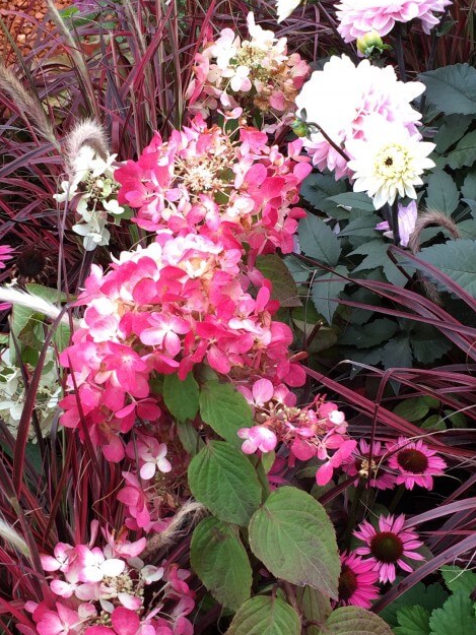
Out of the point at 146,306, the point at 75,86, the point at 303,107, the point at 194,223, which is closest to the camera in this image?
the point at 146,306

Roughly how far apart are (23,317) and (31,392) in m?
0.32

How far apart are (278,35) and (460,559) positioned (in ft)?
5.14

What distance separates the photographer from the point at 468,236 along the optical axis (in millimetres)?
1545

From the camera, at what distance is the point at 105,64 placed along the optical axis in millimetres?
2069

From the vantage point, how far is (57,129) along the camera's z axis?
2.26m

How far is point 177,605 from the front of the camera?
1115 millimetres

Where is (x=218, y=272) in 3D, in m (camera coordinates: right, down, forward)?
(-0.03, -0.06, 1.01)

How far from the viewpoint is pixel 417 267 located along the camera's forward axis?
1397mm

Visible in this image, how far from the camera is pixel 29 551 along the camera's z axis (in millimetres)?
961

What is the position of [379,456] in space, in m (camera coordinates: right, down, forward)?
(0.25, 0.24, 1.35)

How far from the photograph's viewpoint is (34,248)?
1.86 m

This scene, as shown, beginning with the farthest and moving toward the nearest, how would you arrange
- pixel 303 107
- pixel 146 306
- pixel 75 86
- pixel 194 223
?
pixel 75 86 → pixel 303 107 → pixel 194 223 → pixel 146 306

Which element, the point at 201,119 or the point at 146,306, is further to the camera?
the point at 201,119

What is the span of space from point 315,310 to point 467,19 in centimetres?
94

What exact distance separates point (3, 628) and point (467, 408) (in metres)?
0.85

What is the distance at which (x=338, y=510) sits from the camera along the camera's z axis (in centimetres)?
139

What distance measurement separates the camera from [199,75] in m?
1.66

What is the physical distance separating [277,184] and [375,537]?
585mm

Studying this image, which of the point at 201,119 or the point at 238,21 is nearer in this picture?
the point at 201,119

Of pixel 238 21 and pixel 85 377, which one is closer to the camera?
pixel 85 377

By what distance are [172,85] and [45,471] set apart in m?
1.20

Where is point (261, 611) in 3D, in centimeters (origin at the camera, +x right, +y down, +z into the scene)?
(3, 36, 96)
